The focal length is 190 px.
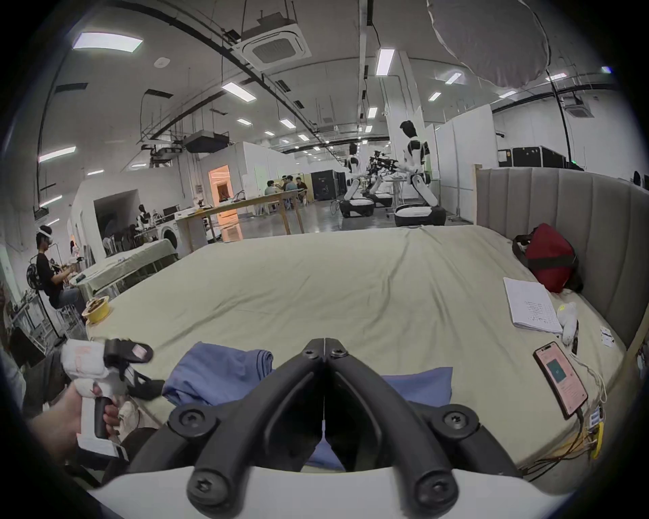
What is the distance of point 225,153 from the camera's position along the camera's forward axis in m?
6.18

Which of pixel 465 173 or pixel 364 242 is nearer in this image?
pixel 364 242

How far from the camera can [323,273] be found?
0.63 metres

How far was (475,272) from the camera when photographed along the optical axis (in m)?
0.47

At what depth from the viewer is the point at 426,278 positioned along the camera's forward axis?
1.640 feet

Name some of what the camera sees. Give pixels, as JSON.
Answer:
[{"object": "shirt", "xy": [223, 373]}, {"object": "yellow bowl", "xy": [96, 308]}, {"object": "phone", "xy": [561, 377]}, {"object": "grey headboard", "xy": [578, 211]}, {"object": "notebook", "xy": [531, 305]}, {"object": "red bag", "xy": [550, 256]}]

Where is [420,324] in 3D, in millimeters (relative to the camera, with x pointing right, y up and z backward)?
(196, -131, -346)

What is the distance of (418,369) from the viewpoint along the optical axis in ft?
0.83

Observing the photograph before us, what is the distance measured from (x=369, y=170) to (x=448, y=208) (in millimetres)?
1735

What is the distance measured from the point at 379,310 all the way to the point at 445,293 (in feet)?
0.60

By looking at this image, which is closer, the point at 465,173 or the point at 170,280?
the point at 170,280

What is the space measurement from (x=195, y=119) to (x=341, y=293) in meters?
8.92

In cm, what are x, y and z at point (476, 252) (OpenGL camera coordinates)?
(58.2, 2.7, -58.8)

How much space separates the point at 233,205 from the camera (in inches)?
79.96

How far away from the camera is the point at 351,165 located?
3.49m

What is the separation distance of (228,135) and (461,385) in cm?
876.8

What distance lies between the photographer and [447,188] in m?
3.00

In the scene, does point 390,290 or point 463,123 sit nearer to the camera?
point 390,290
